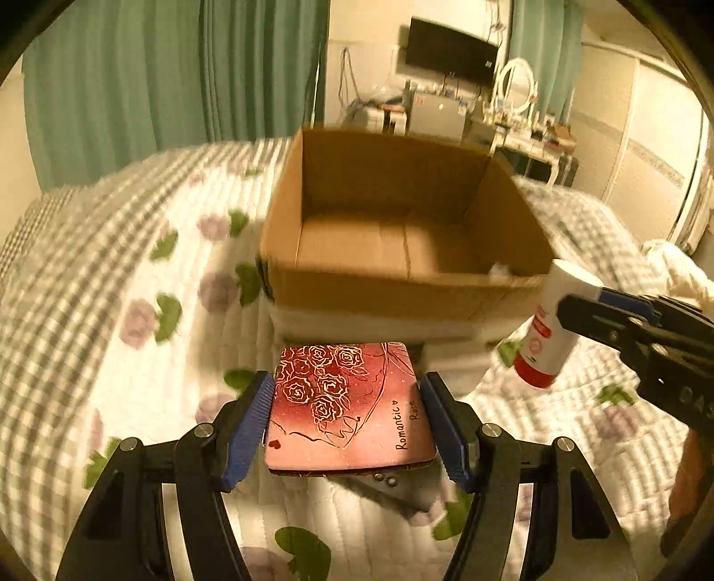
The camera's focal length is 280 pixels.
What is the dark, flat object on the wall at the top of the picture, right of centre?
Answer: It is a flat-screen television or monitor.
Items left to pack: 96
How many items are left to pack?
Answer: There are 96 items left to pack.
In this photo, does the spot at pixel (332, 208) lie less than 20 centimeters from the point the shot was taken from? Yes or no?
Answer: no
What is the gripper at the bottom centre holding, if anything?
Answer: It is holding a red and pink case with a rose pattern between its two jaws.
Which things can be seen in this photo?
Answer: Cardboard box, red rose-patterned case, white bottle with a red end, grippers, bedspread, green curtains, wall-mounted screen, mirror, dressing table
